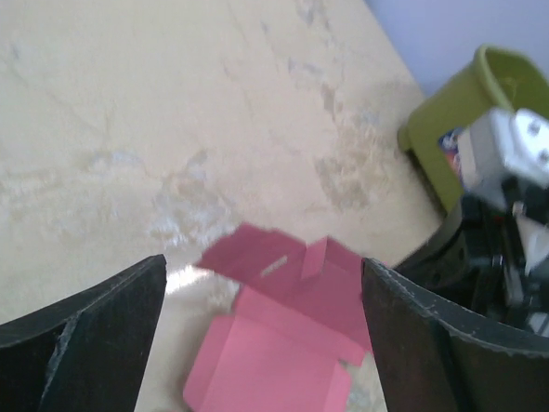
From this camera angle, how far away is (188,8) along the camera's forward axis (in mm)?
475

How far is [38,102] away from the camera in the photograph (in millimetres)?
324

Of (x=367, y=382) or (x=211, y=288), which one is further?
(x=367, y=382)

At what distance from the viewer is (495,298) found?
21.6 cm

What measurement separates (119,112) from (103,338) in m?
0.312

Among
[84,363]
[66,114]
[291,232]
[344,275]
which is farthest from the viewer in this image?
[291,232]

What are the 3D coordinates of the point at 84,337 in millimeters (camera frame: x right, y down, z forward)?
(-45, 31, 87)

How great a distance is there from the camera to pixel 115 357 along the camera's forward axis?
103 mm

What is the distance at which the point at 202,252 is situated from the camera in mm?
342

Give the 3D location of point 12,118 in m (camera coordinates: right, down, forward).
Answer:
(-0.222, -0.074, 0.307)

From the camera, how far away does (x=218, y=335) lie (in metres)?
0.312

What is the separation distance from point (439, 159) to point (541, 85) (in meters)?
0.266

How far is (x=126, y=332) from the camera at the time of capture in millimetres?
111

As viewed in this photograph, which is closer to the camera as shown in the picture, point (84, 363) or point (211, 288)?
point (84, 363)

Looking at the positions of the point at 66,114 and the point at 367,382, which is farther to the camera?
the point at 367,382

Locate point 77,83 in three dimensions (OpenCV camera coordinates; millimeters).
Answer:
(-191, -119, 351)

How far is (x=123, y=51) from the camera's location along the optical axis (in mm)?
393

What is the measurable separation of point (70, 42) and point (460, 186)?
0.516m

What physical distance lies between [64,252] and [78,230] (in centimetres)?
2.1

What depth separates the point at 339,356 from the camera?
350mm

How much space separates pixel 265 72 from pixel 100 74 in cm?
21.6

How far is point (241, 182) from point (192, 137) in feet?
0.236

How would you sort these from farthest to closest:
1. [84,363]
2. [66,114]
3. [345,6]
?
[345,6]
[66,114]
[84,363]
